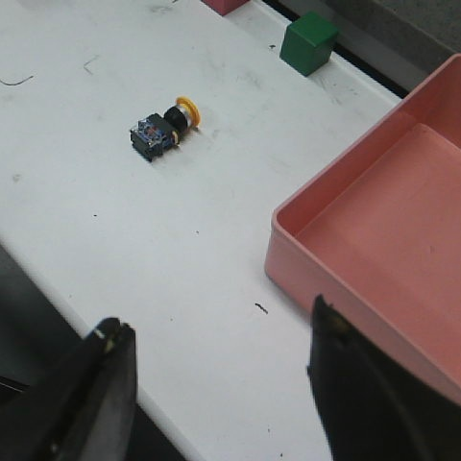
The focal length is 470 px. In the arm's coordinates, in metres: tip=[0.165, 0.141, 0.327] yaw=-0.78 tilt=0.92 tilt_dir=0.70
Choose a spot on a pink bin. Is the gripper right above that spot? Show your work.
Pink bin: pixel (404, 230)
Going straight down, the gripper lands: below the image
Error right in the image ≈ 0.230 m
Error up in the image ≈ 0.219 m
Image right, in the arm's axes = (cos(yaw), sin(yaw)) = (cos(-0.78), sin(-0.78)) = (0.711, -0.703)
Image up, in the arm's axes = (-sin(yaw), cos(yaw)) = (0.703, 0.711)
Move = error right × image right + error up × image up = 0.230 × (0.711, -0.703) + 0.219 × (0.703, 0.711) = (0.317, -0.006) m
Goal = tip + move = (0.165, 0.141) + (0.317, -0.006) = (0.482, 0.135) m
Distance to move = √(0.317² + (-0.006)²) = 0.317 m
Lined up (within 0.02 m)? 0.317 ≥ 0.02, so no
